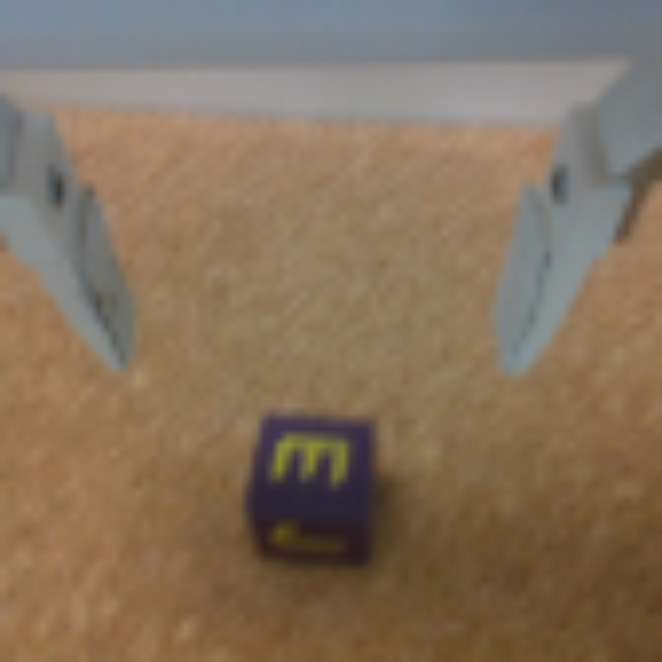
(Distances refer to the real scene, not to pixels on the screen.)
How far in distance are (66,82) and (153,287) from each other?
0.443 ft

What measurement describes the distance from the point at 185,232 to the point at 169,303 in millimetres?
41

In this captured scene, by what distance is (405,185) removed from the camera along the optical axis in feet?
1.255

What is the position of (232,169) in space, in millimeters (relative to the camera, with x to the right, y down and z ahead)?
(-50, -77, 393)

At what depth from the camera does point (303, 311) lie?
13.27 inches

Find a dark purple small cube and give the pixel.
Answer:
(311,476)

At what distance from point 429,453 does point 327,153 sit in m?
0.169

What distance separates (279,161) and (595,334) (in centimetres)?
16.8

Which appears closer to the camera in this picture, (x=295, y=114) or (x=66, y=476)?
(x=66, y=476)

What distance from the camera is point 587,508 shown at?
0.279m

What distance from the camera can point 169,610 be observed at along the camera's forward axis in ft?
0.863

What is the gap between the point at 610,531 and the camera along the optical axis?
27.4cm

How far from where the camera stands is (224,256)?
1.174 feet

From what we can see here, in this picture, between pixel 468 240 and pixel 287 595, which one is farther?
pixel 468 240

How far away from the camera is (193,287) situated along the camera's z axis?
347 mm

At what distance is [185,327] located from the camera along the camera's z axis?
33.4 centimetres

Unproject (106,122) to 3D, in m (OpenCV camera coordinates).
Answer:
(-0.116, -0.105, 0.417)
